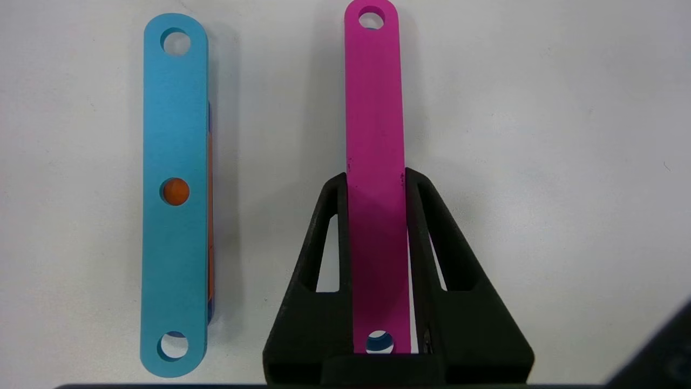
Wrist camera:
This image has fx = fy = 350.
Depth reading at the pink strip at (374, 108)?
Approx. 5.0 in.
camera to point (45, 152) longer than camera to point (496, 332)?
Yes.
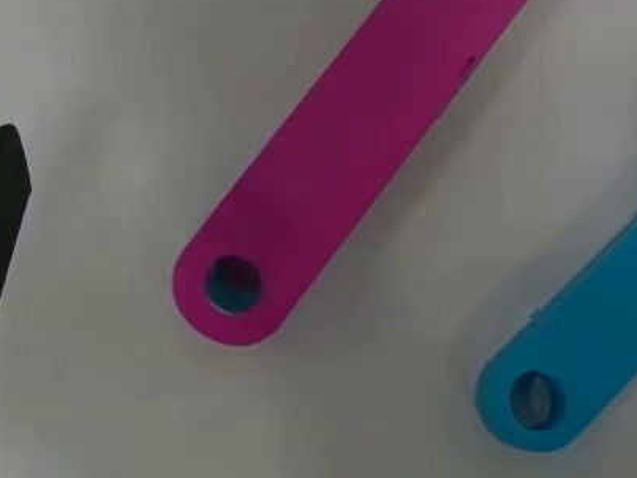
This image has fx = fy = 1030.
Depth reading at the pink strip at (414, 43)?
Approx. 6.8 in.
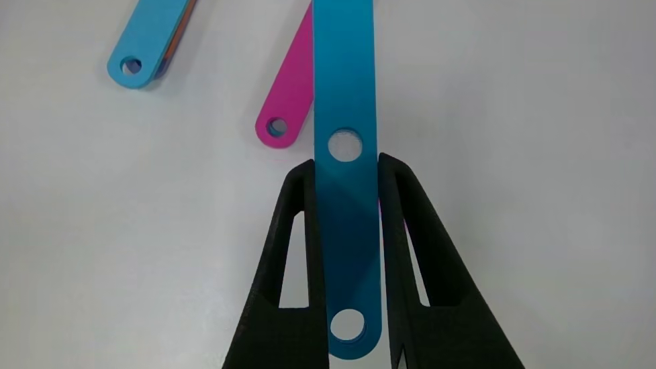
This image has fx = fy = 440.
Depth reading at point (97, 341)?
Approx. 7.1 in.
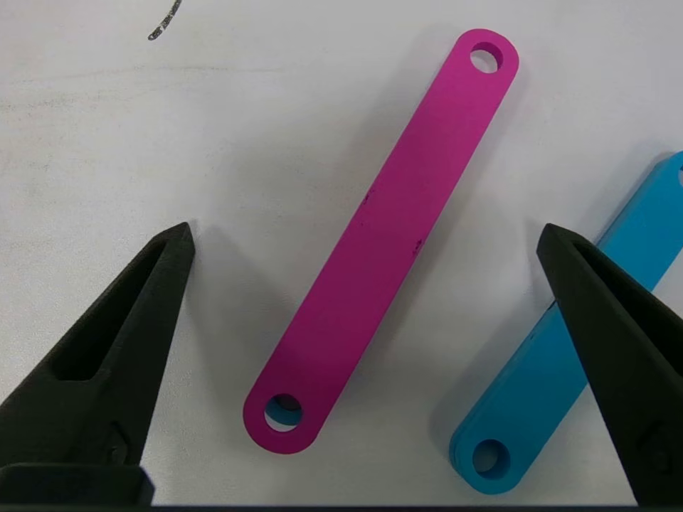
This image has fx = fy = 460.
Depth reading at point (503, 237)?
Approx. 5.4 in.
